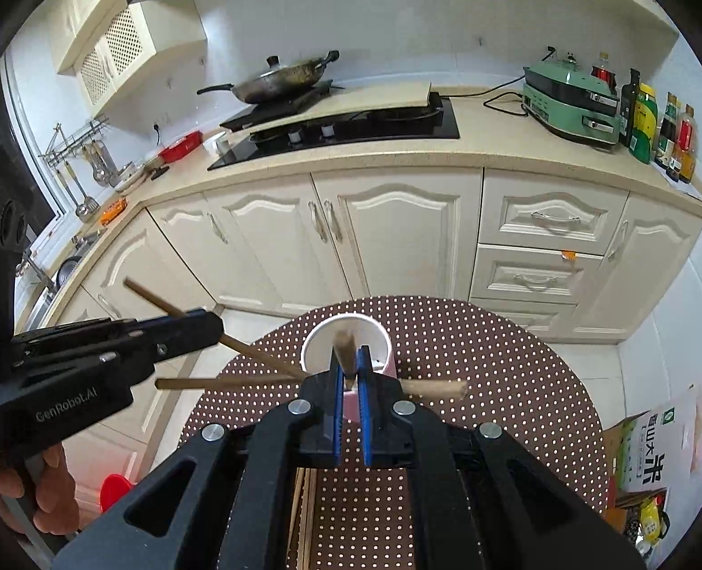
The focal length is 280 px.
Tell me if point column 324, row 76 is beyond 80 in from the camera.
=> No.
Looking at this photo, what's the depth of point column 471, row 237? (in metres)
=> About 0.645 m.
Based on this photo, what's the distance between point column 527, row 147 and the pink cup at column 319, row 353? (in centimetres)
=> About 58.8 cm.
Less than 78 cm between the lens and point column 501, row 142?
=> Yes.
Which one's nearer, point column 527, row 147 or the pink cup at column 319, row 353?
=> The pink cup at column 319, row 353.
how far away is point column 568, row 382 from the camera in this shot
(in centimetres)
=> About 24.7 cm.
